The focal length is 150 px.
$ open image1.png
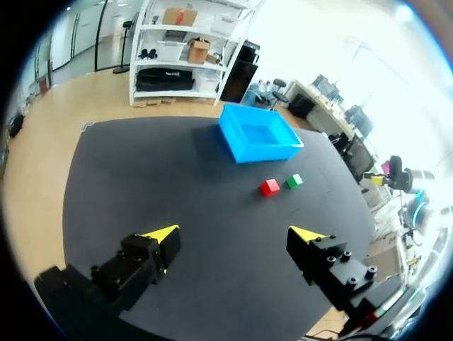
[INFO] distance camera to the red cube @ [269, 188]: 33.4 centimetres
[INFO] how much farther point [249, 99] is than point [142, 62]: 111.5 centimetres
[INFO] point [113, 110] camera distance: 116.2 centimetres
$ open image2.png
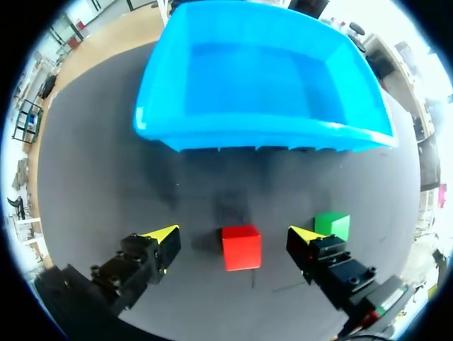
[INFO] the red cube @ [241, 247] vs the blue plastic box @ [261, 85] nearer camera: the red cube
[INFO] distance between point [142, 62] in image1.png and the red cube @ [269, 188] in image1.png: 161.6 centimetres
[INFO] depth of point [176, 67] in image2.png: 9.6 centimetres
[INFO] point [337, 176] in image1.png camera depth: 57.2 centimetres
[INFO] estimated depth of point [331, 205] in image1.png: 43.3 centimetres
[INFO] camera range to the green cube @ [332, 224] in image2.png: 11.0 centimetres
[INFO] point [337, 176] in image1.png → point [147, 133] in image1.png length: 75.4 centimetres
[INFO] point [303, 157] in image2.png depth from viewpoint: 14.1 centimetres
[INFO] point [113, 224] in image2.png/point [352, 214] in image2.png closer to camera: point [113, 224] in image2.png
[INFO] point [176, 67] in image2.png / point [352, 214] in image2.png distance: 25.3 centimetres
